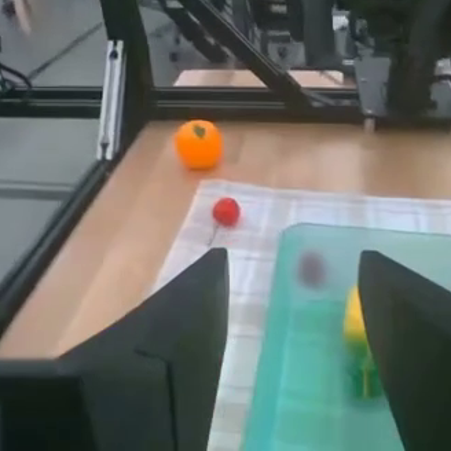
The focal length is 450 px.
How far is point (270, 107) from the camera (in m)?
0.583
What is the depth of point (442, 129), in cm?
55.6
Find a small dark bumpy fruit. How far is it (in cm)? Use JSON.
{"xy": [310, 271], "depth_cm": 32.2}
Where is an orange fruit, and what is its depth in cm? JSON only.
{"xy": [197, 136], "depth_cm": 47.7}
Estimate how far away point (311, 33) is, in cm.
25.9
